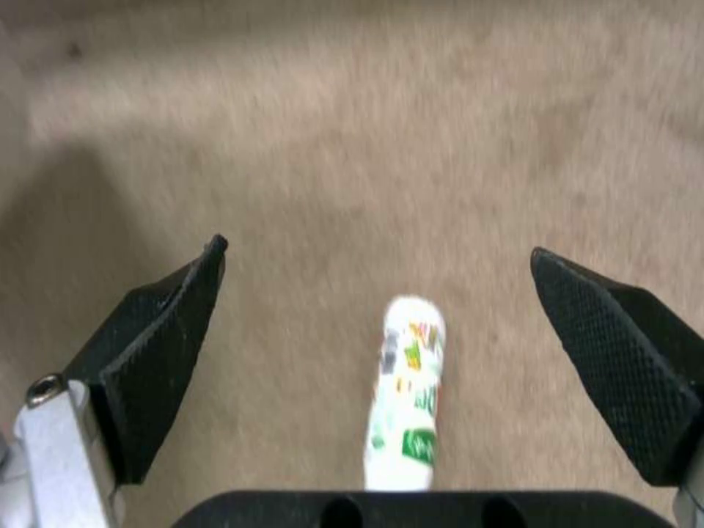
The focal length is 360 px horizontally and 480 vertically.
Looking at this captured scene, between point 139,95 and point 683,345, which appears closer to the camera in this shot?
point 683,345

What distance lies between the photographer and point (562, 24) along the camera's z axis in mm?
365

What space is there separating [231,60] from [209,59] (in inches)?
0.91

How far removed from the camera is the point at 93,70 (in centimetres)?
35.9

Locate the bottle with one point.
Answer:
[407, 389]

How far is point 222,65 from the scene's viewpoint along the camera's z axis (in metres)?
0.357

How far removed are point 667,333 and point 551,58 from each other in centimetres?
34.2

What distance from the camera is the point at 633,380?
3.10 inches

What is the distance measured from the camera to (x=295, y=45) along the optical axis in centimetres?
36.3

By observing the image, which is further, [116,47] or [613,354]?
[116,47]

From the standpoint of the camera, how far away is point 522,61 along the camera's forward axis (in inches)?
13.86

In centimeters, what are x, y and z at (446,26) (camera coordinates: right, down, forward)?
(9.4, -18.4, 36.9)

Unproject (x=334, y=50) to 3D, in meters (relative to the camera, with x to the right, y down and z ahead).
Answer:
(-0.020, -0.161, 0.359)

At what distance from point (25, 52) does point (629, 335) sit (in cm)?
53.4

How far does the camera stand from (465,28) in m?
0.367

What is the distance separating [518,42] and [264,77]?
0.255 meters

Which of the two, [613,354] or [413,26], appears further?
[413,26]

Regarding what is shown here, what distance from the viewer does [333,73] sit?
0.349 metres
